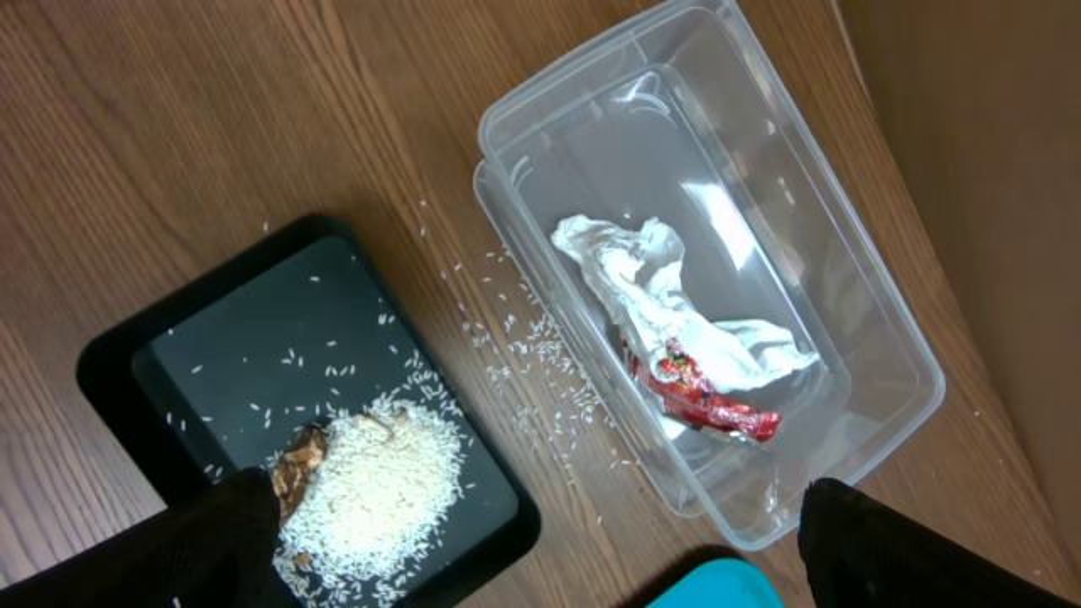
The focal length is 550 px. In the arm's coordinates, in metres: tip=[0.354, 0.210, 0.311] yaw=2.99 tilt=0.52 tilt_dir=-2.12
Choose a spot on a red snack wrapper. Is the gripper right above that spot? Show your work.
Red snack wrapper: pixel (696, 404)
Going straight down, the gripper lands at: (447, 358)
Error right in the image ~ 0.178 m
Error up in the image ~ -0.031 m
Image right, in the arm's axes = (cos(yaw), sin(yaw)) = (cos(2.99), sin(2.99)) = (-0.989, 0.151)
Image up, in the arm's axes = (-sin(yaw), cos(yaw)) = (-0.151, -0.989)
Move = error right * image right + error up * image up = 0.178 * (-0.989, 0.151) + (-0.031) * (-0.151, -0.989) = (-0.171, 0.058) m
Goal = tip + move = (0.354, 0.210) + (-0.171, 0.058) = (0.183, 0.268) m
Length of the move = sqrt((-0.171)**2 + 0.058**2) = 0.181 m
Lined up (within 0.02 m)? 0.181 >= 0.02, so no
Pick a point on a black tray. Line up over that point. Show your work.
Black tray: pixel (294, 296)
Going straight down, the gripper lands at: (447, 358)
Error right in the image ~ -0.108 m
Error up in the image ~ 0.044 m
Image right, in the arm's axes = (cos(yaw), sin(yaw)) = (cos(2.99), sin(2.99)) = (-0.989, 0.151)
Image up, in the arm's axes = (-sin(yaw), cos(yaw)) = (-0.151, -0.989)
Move = error right * image right + error up * image up = -0.108 * (-0.989, 0.151) + 0.044 * (-0.151, -0.989) = (0.100, -0.060) m
Goal = tip + move = (0.354, 0.210) + (0.100, -0.060) = (0.454, 0.150) m
Length of the move = sqrt(0.100**2 + (-0.060)**2) = 0.117 m
Lined up before the move (within 0.02 m)? 0.117 >= 0.02, so no
